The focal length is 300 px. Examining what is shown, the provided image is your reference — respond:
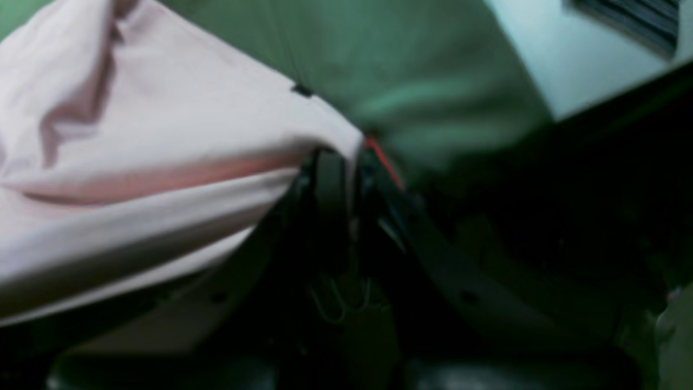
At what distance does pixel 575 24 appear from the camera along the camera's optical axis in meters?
0.24

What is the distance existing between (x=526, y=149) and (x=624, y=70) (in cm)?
10.1

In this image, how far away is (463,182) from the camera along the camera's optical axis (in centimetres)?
22.0

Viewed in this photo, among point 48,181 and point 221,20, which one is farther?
point 221,20

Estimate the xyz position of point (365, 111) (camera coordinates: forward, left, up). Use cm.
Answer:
(23.9, -1.4, 6.7)

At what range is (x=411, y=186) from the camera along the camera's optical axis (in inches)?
8.76

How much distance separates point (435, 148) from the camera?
0.739 feet

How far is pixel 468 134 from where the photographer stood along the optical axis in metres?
0.22

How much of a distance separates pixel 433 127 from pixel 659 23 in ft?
0.64

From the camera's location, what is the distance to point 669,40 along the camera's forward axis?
0.22 meters

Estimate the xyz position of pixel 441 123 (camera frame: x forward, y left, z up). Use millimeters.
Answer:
(227, -72, 55)

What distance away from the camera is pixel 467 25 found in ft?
0.75

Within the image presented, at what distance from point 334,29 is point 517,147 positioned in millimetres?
179

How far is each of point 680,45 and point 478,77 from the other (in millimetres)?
158

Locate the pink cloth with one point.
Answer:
[135, 162]

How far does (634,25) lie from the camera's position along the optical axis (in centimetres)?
23.0
